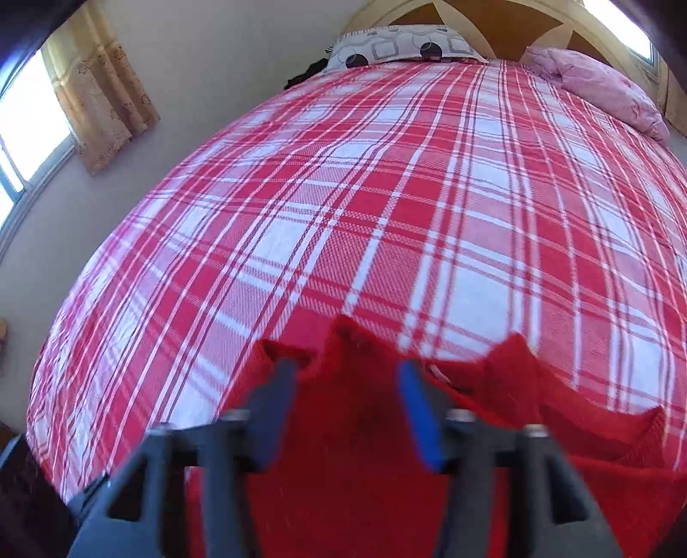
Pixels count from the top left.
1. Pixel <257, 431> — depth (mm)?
65 mm
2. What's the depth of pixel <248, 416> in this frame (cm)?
7.1 cm
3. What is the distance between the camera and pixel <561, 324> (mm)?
136 mm
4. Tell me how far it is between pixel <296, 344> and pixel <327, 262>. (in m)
0.066 m
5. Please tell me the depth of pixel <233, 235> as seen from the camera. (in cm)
24.8 cm
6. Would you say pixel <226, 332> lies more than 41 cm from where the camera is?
no
